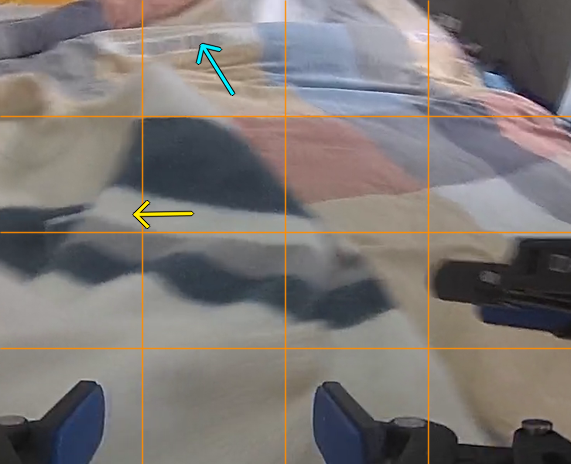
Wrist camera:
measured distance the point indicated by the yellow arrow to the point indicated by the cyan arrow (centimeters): 50
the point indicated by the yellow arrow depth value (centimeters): 40
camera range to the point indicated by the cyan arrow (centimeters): 82
